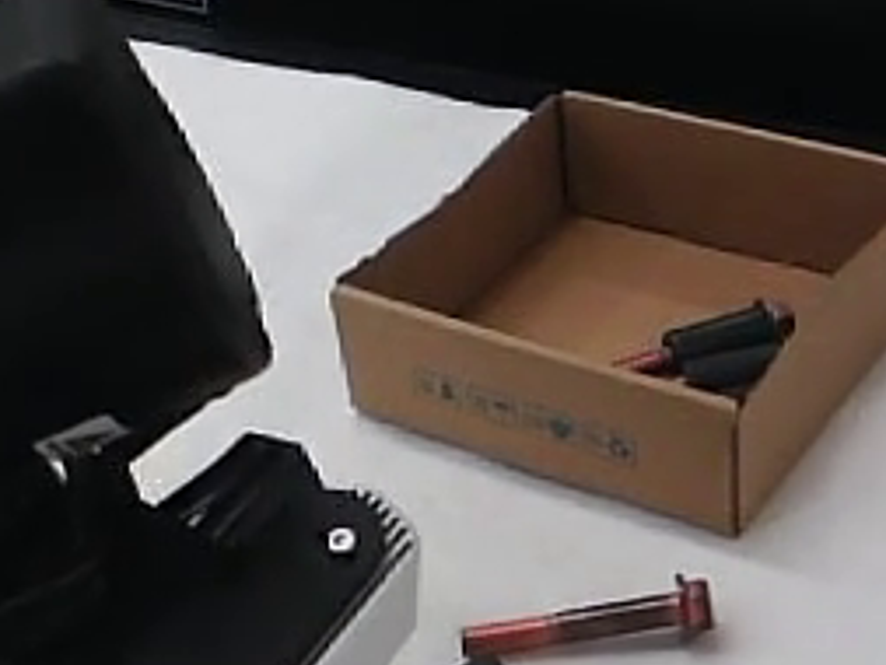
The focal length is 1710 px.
Q: To pick up the brown cardboard box located at <618, 225>, how wide is it across?
A: about 16.3 cm
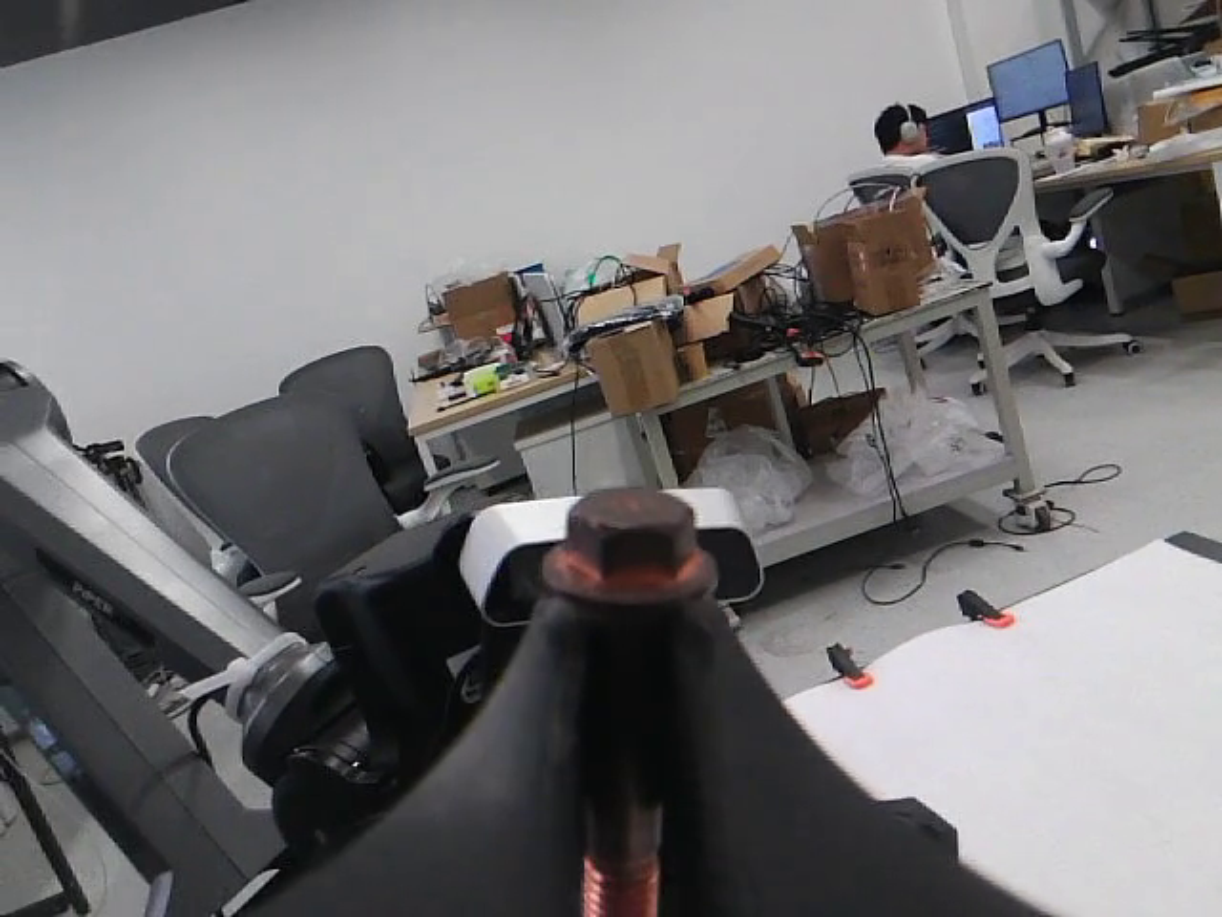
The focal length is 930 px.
Q: To pick up the box located at <634, 362>, how wide is it across?
A: about 18.3 cm
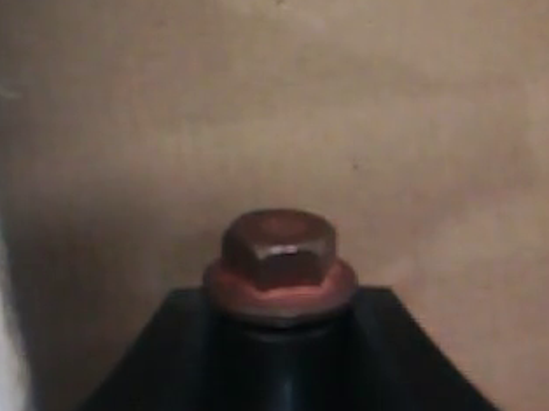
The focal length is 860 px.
Q: To pick up the bolt located at <278, 273>, how wide is it across?
A: about 1.8 cm
